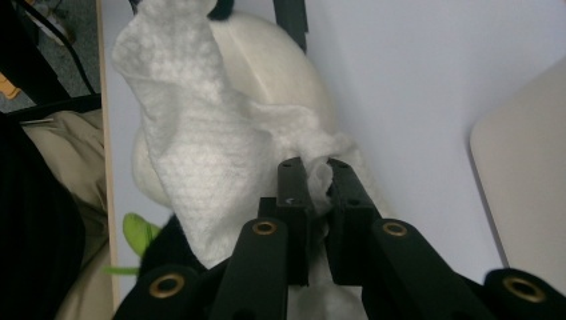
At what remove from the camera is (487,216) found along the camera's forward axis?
0.250 metres

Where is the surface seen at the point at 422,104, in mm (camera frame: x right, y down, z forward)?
(136, -54, 282)

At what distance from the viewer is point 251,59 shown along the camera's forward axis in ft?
0.475

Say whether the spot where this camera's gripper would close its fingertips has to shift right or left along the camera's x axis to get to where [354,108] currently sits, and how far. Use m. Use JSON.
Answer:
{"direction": "right", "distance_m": 0.060}

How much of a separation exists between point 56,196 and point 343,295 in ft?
1.169

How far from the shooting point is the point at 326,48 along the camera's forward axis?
29.8cm

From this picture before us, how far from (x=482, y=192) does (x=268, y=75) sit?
227mm

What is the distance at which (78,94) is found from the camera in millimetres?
1000

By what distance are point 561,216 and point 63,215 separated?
44.3 centimetres

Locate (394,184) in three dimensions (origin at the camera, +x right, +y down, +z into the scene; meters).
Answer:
(0.099, 0.022, 0.256)

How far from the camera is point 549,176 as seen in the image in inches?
7.44

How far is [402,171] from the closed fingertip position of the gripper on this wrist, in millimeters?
178

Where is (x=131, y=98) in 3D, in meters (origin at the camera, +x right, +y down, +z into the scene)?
(-0.142, -0.059, 0.271)

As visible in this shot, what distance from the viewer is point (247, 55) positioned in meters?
0.145

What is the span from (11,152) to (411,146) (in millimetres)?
406

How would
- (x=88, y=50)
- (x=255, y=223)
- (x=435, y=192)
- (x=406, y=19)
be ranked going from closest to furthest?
(x=255, y=223)
(x=435, y=192)
(x=406, y=19)
(x=88, y=50)

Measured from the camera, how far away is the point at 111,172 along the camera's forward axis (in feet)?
0.829

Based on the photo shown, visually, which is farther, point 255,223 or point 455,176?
point 455,176

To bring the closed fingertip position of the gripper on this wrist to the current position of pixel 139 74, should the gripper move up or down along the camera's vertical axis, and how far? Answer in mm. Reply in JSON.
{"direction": "up", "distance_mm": 35}

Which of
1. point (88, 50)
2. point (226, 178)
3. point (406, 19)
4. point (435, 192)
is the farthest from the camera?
point (88, 50)

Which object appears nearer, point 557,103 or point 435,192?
point 557,103

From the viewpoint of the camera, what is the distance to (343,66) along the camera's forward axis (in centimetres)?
29.2

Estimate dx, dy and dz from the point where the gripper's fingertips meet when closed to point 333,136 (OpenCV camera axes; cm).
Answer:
(1.3, -1.7, 1.4)

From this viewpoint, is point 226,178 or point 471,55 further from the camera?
point 471,55

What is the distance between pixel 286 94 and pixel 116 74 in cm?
21.4

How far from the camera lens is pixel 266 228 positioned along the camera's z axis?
0.235ft
